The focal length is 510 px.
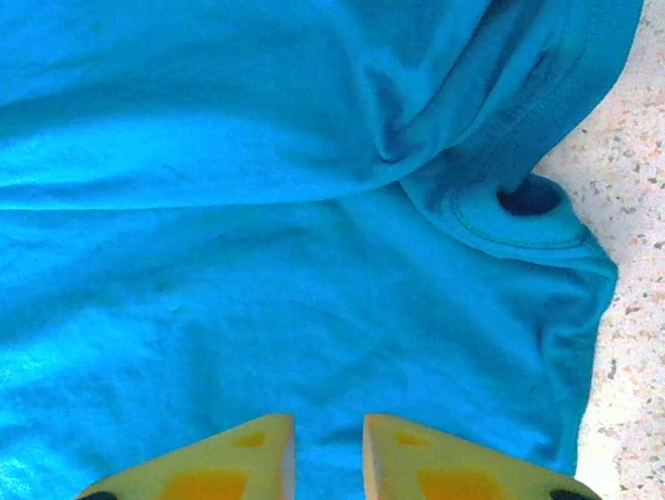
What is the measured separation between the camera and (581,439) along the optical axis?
0.201 meters

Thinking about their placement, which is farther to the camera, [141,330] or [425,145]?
[141,330]

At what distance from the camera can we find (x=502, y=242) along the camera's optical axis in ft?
0.611

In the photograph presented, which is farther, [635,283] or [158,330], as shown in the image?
[158,330]

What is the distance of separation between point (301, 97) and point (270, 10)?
40mm

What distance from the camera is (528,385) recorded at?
0.200 meters

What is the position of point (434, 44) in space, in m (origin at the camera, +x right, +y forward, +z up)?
(0.037, 0.185, 0.075)

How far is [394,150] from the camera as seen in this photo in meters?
0.194

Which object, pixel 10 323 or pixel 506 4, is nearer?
pixel 506 4

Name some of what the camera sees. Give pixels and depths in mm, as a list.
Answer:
- t-shirt (190, 194): 218 mm

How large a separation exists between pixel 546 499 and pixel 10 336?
26.4 centimetres

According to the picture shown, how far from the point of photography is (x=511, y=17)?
184 millimetres

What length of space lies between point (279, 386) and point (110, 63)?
162 millimetres

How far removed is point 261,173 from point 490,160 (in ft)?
0.294

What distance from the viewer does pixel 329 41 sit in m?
0.202

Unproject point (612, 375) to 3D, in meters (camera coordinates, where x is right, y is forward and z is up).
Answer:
(0.108, 0.196, -0.048)

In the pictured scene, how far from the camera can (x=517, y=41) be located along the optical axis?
0.595ft

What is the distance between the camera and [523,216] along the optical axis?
183 mm
